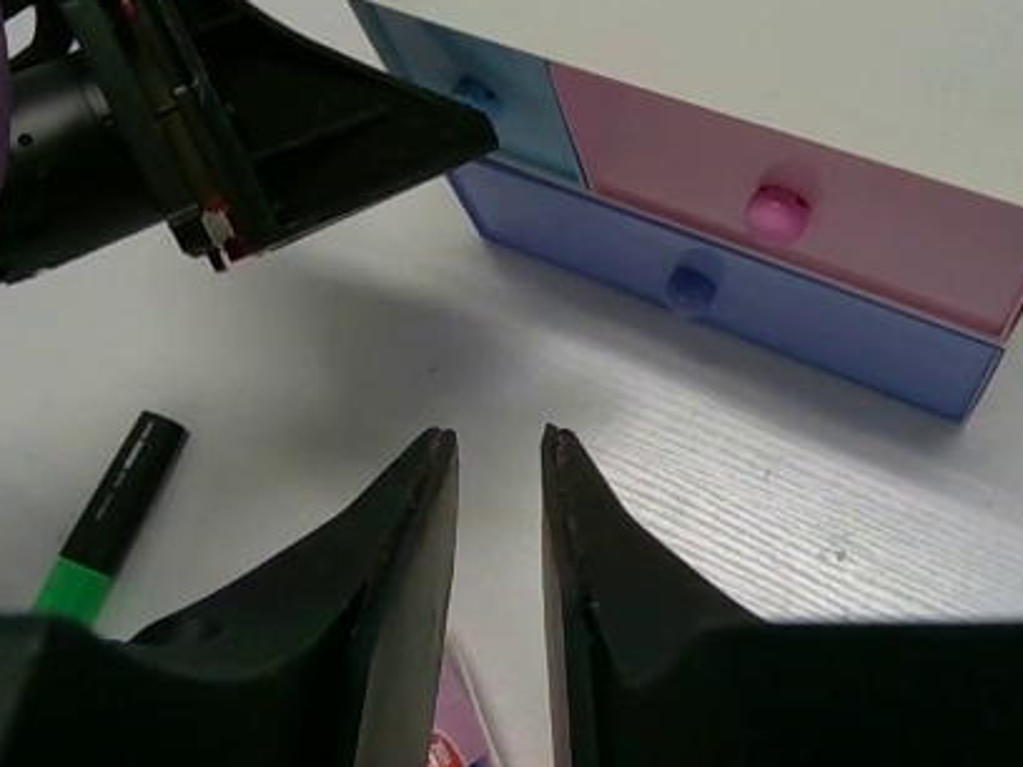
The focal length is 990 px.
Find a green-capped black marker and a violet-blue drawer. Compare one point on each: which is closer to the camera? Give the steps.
Green-capped black marker: at (73, 592), depth ~ 42.2 cm
Violet-blue drawer: at (926, 364), depth ~ 35.0 cm
Comparison: 35.0 < 42.2
Answer: violet-blue drawer
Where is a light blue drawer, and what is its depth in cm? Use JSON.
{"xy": [485, 76], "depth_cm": 32.3}
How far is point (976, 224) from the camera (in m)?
0.261
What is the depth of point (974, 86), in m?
0.257
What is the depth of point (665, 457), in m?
0.401
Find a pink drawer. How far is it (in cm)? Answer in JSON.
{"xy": [954, 254], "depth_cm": 28.0}
